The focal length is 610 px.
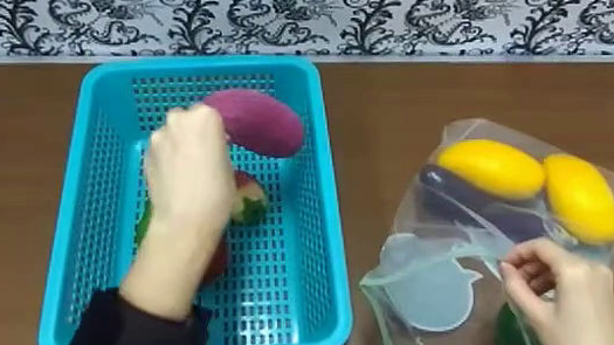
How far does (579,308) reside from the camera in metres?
0.43

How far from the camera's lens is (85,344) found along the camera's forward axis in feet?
1.25

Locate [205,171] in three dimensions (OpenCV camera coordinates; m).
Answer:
(-0.067, -0.001, 0.403)

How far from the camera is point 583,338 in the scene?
42.5cm

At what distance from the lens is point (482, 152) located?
704 millimetres

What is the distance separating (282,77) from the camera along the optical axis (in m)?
0.71

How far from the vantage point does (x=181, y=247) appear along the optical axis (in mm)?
390

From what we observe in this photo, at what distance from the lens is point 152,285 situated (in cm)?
38.6

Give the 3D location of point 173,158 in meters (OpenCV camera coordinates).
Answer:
(-0.089, -0.009, 0.403)

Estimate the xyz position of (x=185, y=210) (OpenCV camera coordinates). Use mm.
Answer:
(-79, 25, 395)

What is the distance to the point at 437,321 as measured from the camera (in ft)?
2.04

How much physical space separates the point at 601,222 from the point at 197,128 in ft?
1.56

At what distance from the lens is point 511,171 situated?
2.287ft
